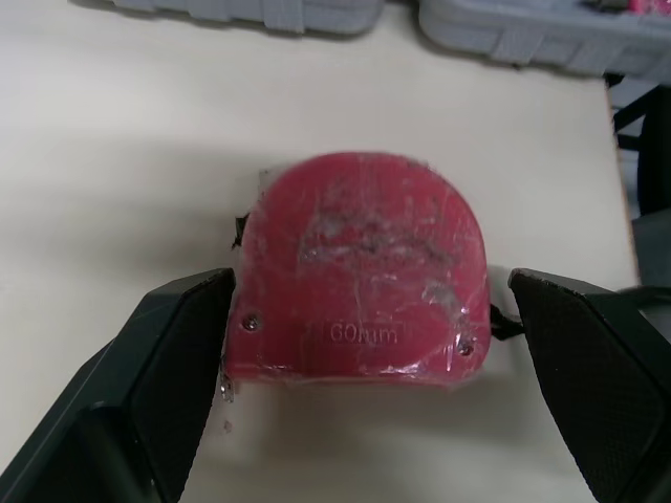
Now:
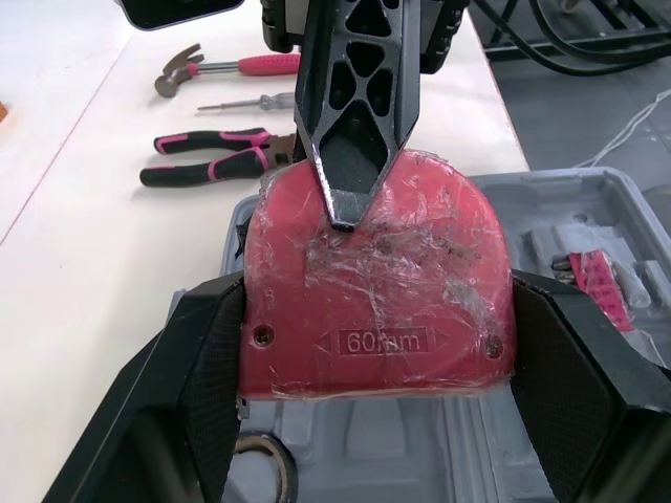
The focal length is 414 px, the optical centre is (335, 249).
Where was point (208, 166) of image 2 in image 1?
out of view
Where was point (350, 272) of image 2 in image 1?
moved
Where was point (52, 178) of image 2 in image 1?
out of view
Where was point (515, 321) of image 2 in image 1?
on the gripper
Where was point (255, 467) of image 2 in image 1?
out of view
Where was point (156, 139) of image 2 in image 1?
out of view
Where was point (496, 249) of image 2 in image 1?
moved
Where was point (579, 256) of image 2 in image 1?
out of view
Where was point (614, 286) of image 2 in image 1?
out of view
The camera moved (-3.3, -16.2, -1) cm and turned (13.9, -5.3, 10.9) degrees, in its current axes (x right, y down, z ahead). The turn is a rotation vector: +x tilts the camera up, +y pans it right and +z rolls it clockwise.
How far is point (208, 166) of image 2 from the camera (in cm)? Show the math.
In image 1: out of view, so can't triangulate
Estimated depth ≈ 30.6 cm
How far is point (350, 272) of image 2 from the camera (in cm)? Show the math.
In image 1: it moved, so can't triangulate
Estimated depth ≈ 8.6 cm
